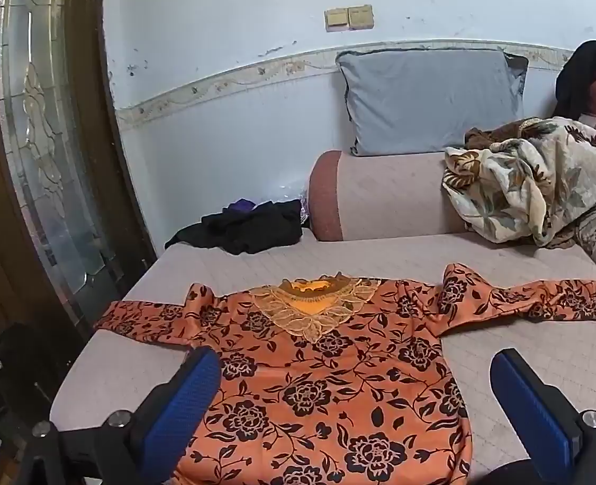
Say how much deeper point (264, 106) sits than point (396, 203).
Roughly 9.8 inches.
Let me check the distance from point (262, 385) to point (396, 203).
Roughly 24.8 inches.
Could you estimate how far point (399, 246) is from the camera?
Roughly 33.1 inches.
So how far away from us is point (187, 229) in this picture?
Roughly 44.5 inches.
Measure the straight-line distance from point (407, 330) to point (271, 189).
Roughly 34.4 inches.
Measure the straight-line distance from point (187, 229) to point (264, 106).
Roughly 20.8 inches.
